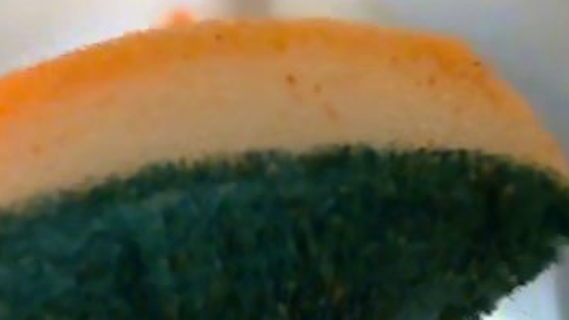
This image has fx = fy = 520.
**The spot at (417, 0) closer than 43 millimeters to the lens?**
no

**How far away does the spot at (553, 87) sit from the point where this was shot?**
~109 millimeters

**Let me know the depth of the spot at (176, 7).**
~93 millimeters

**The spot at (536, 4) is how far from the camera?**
~102 millimeters

